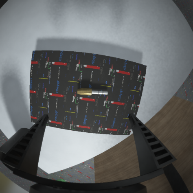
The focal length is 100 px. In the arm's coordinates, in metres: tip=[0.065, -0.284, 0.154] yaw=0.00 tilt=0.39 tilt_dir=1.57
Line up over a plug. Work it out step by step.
Plug: at (89, 91)
Spot straight below the gripper: (88, 99)
Offset right in the image ~ 0.003 m
Offset up in the image ~ 0.017 m
Image right, in the arm's axes = (cos(yaw), sin(yaw)) = (cos(0.00), sin(0.00)) = (1.000, 0.000)
Image up, in the arm's axes = (-sin(yaw), cos(yaw)) = (0.000, 1.000)
Move = offset right * image right + offset up * image up = 0.003 * (1.000, 0.000) + 0.017 * (0.000, 1.000) = (0.003, 0.017) m
New position = tip + move = (0.065, -0.284) + (0.003, 0.017) = (0.068, -0.267) m
Distance to move = sqrt(0.003**2 + 0.017**2) = 0.017 m
Lined up before the move (within 0.02 m)? 0.017 < 0.02, so yes
